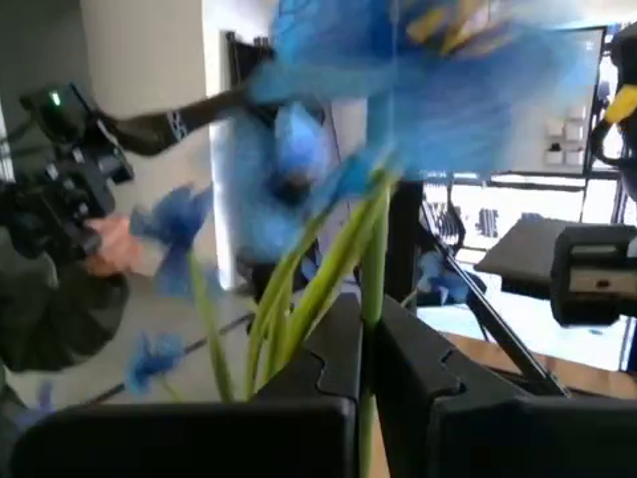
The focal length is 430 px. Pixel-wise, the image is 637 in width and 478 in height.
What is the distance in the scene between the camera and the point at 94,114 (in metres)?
0.569

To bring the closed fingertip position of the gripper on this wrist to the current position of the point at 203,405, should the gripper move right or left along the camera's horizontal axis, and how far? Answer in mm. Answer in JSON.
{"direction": "left", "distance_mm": 23}

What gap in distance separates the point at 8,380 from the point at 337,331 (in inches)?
30.09

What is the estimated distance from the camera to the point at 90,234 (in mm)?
550

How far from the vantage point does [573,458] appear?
36mm

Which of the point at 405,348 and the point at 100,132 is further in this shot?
the point at 100,132

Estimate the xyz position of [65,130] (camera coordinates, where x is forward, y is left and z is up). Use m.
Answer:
(0.537, 0.313, 0.134)

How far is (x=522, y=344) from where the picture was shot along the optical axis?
1.723ft

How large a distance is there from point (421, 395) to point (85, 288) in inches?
26.65

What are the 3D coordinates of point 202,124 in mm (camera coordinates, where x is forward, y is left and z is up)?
(611, 163, 162)

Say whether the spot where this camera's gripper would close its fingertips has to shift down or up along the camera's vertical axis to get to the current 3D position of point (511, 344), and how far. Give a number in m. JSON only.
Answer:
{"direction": "down", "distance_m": 0.113}

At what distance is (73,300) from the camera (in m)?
0.641

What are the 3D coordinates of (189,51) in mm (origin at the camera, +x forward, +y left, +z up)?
(2796, 835, 1216)

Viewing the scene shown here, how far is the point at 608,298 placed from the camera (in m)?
0.216

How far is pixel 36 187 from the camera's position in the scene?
512 mm

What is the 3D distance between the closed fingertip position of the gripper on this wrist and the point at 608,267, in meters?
0.169

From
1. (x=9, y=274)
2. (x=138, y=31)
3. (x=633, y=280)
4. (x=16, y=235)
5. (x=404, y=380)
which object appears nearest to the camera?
(x=404, y=380)

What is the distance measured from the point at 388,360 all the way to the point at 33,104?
23.27 inches

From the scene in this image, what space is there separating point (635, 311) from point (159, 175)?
307.6cm

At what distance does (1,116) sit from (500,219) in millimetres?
3360

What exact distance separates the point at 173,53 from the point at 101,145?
8.517 ft

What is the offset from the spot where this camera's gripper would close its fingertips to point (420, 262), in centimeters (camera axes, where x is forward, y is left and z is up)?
(45.6, -12.1, -1.2)

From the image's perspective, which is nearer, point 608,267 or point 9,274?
point 608,267

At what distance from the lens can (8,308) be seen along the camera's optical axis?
0.635 meters

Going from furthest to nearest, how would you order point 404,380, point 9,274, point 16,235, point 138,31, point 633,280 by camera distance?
point 138,31, point 9,274, point 16,235, point 633,280, point 404,380

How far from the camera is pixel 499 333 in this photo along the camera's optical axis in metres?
0.533

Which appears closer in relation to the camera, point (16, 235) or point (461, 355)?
point (461, 355)
